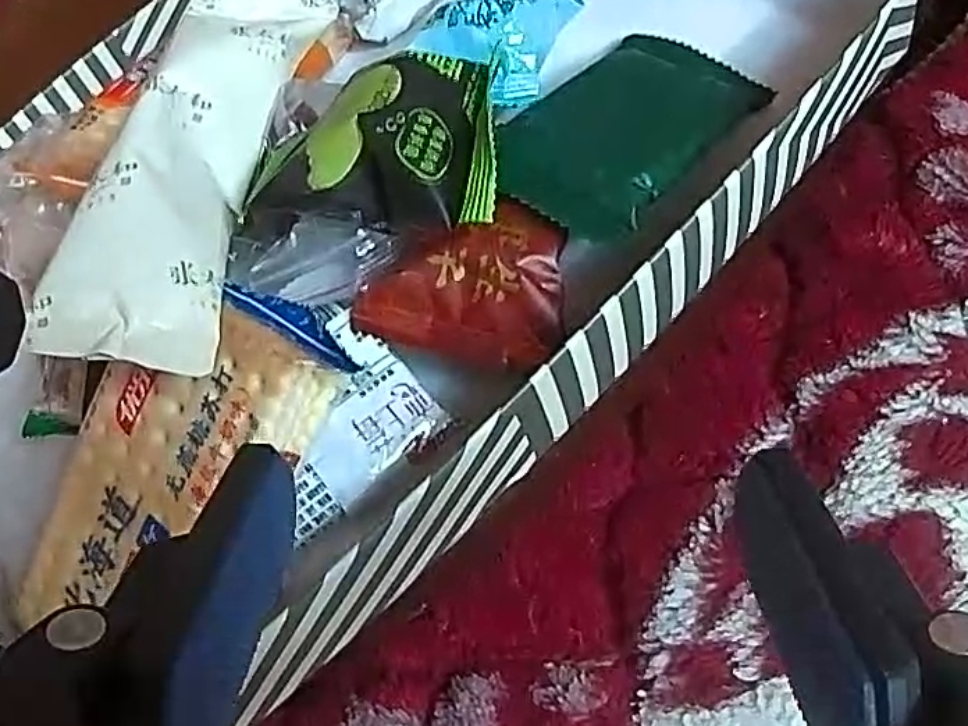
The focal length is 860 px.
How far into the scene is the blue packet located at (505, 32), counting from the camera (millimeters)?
253 mm
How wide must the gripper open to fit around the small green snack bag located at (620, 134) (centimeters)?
4.0 cm
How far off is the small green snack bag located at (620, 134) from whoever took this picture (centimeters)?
22.1 cm
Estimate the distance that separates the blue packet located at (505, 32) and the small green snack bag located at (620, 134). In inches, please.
2.2 in
